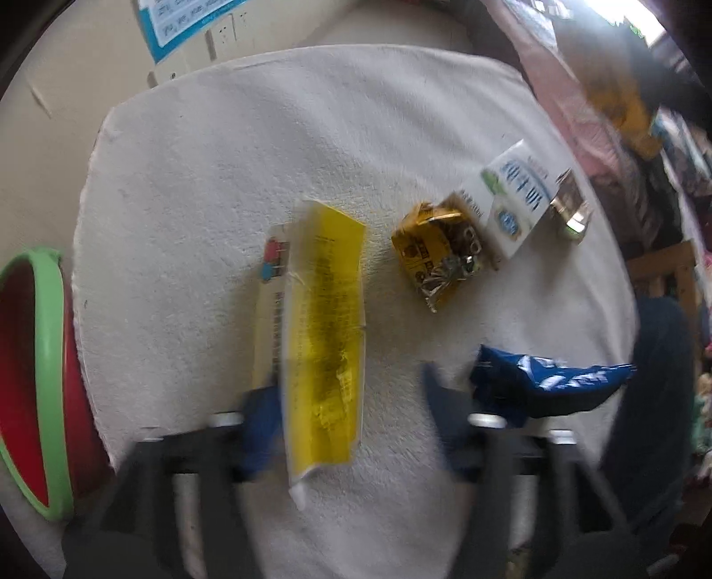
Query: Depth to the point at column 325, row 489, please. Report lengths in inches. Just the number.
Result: 5.2
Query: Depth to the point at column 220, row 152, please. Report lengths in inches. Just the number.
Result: 6.1
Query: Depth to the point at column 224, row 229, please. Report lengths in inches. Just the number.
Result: 5.8
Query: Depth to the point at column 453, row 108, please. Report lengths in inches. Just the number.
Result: 7.9
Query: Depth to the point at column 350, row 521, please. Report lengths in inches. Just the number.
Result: 5.1
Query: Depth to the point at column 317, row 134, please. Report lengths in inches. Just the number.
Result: 6.7
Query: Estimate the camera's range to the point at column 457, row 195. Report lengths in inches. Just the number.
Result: 5.3
